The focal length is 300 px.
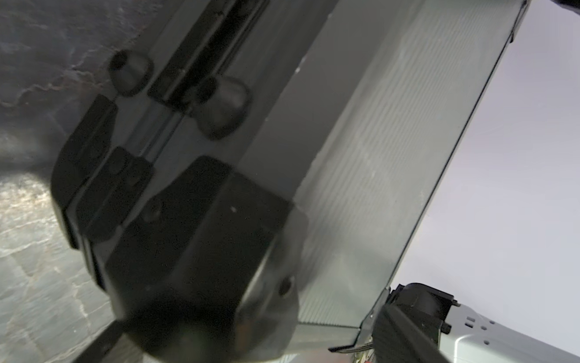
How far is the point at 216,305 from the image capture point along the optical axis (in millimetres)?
66

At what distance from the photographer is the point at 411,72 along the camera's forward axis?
11.1cm

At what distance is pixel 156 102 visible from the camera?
89 mm

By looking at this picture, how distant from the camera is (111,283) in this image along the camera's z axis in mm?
71

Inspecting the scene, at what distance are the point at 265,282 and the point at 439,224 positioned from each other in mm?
730

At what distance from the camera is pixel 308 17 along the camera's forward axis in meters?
0.078

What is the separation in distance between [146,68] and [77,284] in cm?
11.2

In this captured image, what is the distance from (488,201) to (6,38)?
757mm

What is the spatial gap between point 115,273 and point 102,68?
0.085m

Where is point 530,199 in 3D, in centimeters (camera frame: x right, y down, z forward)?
(44.7, 2.8, 62.3)

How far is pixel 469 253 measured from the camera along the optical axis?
2.301 ft

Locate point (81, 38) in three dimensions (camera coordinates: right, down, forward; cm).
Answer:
(-8.1, -5.2, 10.2)

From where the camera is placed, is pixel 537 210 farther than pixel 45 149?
Yes

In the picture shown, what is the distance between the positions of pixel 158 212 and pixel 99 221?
0.96 inches

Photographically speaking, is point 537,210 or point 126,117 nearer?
point 126,117

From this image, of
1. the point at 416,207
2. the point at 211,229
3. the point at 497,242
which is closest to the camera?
the point at 211,229

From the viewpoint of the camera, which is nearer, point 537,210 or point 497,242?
point 537,210

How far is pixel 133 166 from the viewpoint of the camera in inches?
3.25

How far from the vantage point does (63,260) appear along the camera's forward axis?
0.130 meters

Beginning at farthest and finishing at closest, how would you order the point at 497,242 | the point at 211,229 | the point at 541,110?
the point at 497,242
the point at 541,110
the point at 211,229

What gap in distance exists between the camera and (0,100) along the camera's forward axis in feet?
0.296

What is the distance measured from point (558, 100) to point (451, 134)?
50.7cm

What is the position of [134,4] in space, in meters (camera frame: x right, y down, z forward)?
(-0.065, -0.070, 0.112)
